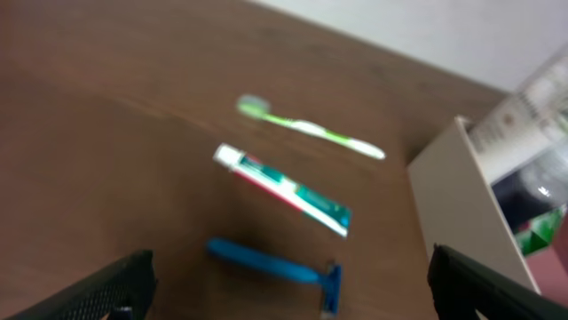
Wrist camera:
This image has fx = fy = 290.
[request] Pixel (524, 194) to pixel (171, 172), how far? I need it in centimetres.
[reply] approx 32.1 centimetres
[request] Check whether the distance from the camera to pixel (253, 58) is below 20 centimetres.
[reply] no
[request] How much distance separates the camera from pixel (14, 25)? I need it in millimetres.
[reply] Depth: 325 millimetres.
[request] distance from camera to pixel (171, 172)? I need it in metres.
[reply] Around 0.267 metres.
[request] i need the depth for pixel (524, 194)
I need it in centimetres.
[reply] About 25.6 centimetres.
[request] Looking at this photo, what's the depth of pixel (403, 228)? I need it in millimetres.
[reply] The camera is 305 millimetres from pixel (403, 228).
